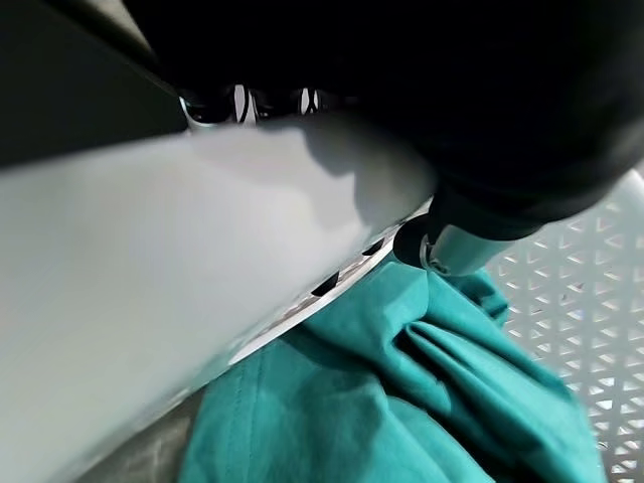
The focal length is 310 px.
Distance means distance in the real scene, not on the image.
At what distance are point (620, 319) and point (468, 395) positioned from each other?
0.405ft

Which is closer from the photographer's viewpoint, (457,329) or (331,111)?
(331,111)

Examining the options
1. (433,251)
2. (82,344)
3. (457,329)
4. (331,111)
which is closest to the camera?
(82,344)

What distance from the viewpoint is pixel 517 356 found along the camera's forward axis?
0.131m

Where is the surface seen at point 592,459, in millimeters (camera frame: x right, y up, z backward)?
(94, -70, -107)

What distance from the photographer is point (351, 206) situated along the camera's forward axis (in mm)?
70

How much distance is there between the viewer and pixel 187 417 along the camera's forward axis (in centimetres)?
11.4

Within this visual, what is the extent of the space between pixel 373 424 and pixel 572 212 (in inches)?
3.17

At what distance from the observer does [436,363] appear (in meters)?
0.117

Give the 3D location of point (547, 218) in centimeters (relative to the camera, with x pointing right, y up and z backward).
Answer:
(4.8, 0.9, -6.7)

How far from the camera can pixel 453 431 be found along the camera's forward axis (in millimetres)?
113

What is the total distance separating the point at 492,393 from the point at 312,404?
64 mm

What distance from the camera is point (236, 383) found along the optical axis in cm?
11.6

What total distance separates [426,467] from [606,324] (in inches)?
5.89

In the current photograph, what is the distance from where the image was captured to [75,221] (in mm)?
44

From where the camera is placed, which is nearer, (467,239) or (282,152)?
(282,152)

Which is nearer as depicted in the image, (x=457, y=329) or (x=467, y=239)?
(x=467, y=239)

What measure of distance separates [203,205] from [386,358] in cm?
8.8

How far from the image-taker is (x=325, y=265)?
0.230 feet

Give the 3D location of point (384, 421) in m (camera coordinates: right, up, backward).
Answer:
(0.019, -0.052, -0.101)

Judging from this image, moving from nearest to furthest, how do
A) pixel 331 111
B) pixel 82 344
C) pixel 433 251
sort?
pixel 82 344
pixel 331 111
pixel 433 251

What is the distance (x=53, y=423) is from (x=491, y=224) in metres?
0.088

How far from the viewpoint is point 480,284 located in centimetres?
15.6
